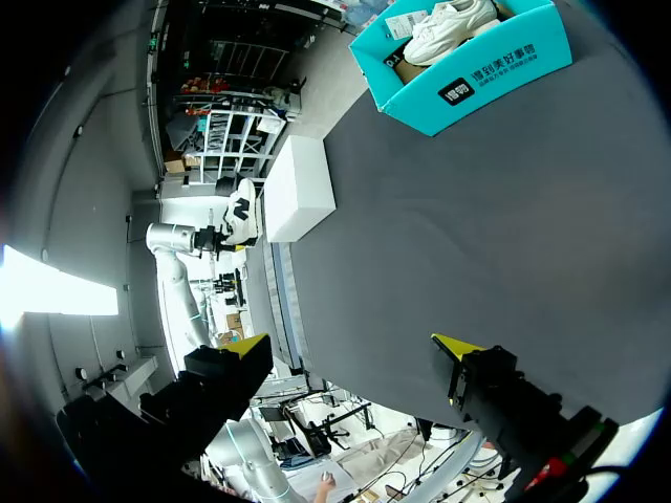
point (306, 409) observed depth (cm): 344
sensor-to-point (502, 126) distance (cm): 28
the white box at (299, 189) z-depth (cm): 65
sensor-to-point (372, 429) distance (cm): 188
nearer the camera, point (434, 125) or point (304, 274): point (434, 125)
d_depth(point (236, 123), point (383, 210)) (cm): 264
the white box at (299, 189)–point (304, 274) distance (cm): 43
